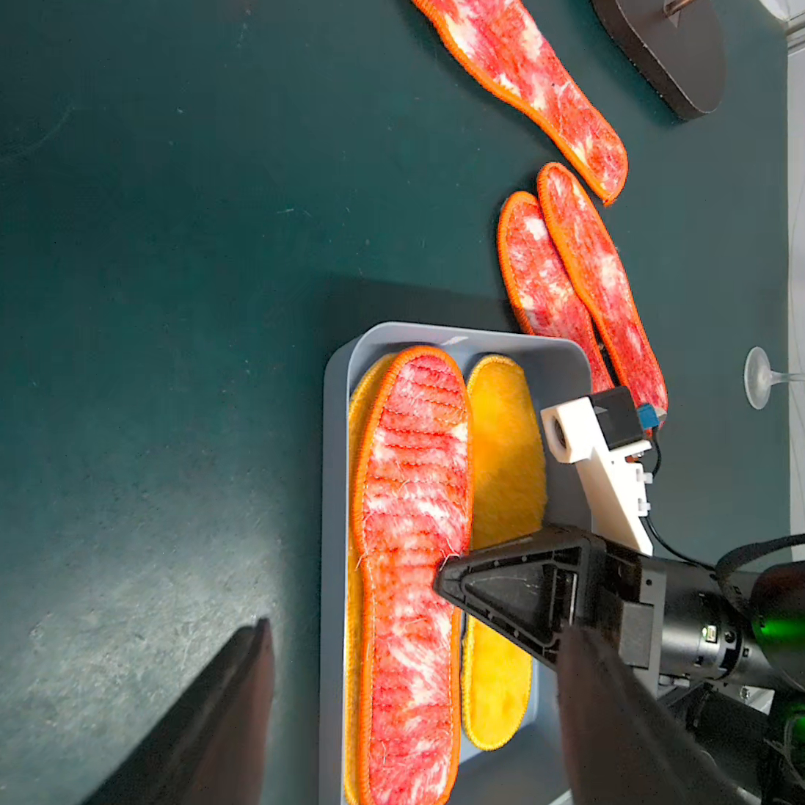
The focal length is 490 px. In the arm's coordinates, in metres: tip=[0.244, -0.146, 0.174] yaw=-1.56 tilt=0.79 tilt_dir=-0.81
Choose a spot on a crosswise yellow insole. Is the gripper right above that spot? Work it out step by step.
Crosswise yellow insole: pixel (508, 451)
Going straight down, the gripper lands at: (207, 508)
Offset right in the image ≈ 0.184 m
Offset up in the image ≈ 0.014 m
Image right, in the arm's axes = (cos(yaw), sin(yaw)) = (cos(-1.56), sin(-1.56)) = (0.011, -1.000)
Image up, in the arm's axes = (-sin(yaw), cos(yaw)) = (1.000, 0.011)
Move = offset right × image right + offset up × image up = 0.184 × (0.011, -1.000) + 0.014 × (1.000, 0.011) = (0.016, -0.184) m
Goal = tip + move = (0.244, -0.146) + (0.016, -0.184) = (0.260, -0.330) m
Distance to move = √(0.016² + (-0.184)²) = 0.185 m
Lined up (within 0.02 m)? 0.185 ≥ 0.02, so no
